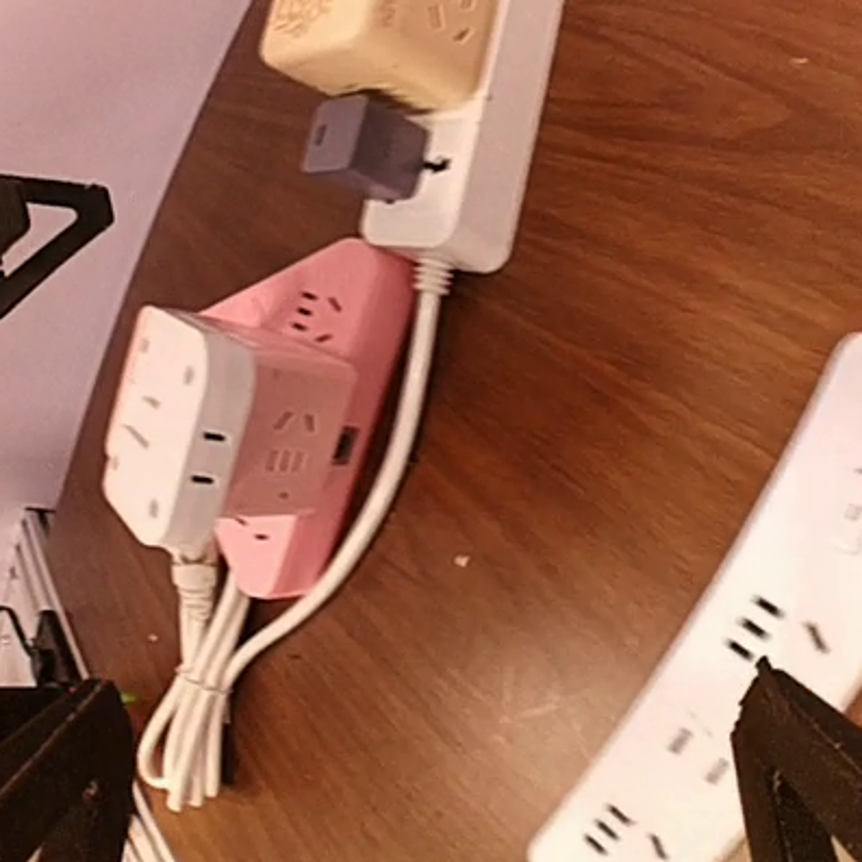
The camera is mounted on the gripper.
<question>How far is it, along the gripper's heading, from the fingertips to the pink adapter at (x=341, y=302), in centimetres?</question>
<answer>19.4 cm</answer>
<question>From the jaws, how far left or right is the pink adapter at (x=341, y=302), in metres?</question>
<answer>left by 0.033 m</answer>
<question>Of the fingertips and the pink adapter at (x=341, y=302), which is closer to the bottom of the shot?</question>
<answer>the fingertips</answer>
